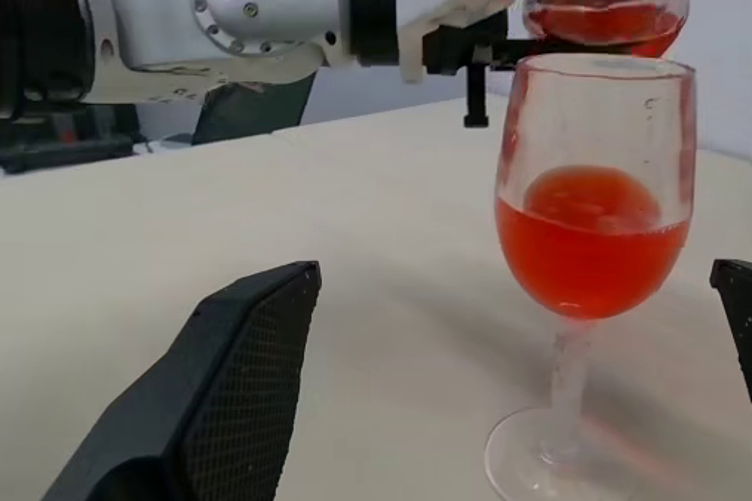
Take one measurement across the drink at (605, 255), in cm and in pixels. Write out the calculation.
Real span ≈ 5.5 cm
Edges: (528, 190), (650, 294)
Apparent span = √((650 - 528)² + (294 - 190)²) = 160 px
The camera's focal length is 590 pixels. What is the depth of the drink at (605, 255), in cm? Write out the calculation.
Depth = focal length · real span / apparent span = 590 · 5.5 / 160 = 20.3 cm
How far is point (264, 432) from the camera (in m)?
0.08
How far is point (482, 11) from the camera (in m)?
0.22
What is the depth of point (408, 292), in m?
0.39
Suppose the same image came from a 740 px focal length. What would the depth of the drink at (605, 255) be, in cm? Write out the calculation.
Depth = focal length · real span / apparent span = 740 · 5.5 / 160 = 25.4 cm
